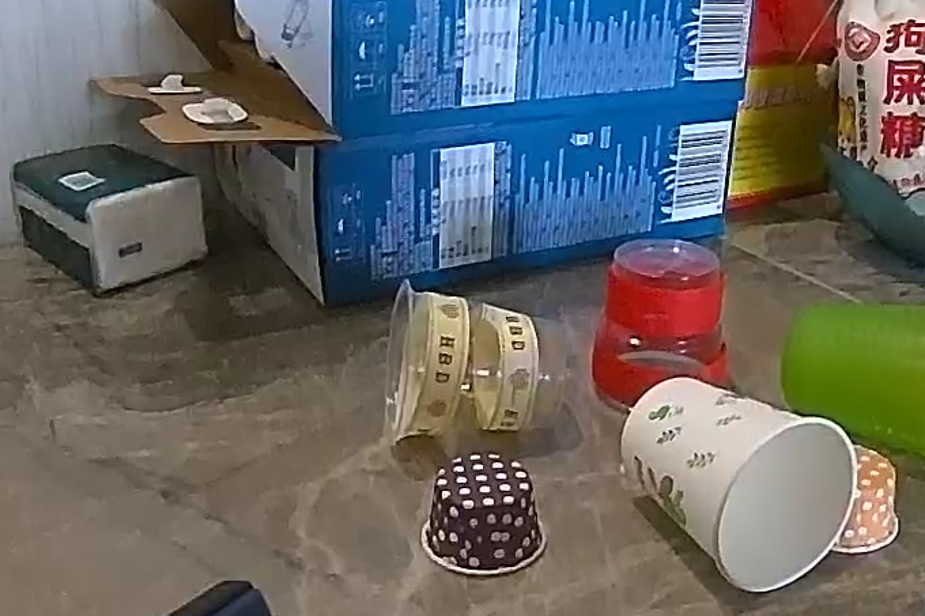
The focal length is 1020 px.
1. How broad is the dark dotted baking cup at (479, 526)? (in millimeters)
Just about 42mm.
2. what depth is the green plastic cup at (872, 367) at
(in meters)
I'd say 0.462m.
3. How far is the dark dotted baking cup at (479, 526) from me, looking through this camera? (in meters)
0.385m, roughly.
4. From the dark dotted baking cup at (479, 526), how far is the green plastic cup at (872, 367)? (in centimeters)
They're about 19.9cm apart.
